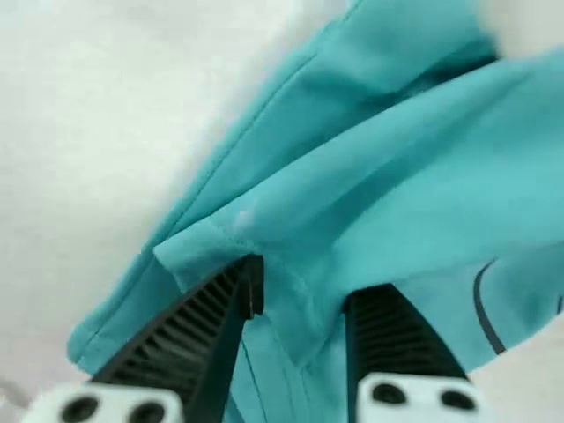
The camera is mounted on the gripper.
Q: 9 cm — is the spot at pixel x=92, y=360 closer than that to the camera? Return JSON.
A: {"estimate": false}
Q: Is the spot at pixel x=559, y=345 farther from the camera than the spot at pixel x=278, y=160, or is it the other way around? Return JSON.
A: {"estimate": "spot at pixel x=559, y=345"}
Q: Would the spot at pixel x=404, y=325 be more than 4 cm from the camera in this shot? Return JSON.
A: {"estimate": true}
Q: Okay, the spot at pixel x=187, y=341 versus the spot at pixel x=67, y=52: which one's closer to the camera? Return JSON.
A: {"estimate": "spot at pixel x=187, y=341"}
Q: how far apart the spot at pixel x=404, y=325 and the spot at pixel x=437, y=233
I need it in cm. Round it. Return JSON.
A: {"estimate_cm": 4}
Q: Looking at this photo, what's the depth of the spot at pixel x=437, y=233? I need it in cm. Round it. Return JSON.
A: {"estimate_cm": 12}
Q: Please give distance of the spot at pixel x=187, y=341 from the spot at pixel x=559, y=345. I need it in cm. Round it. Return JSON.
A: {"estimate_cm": 16}
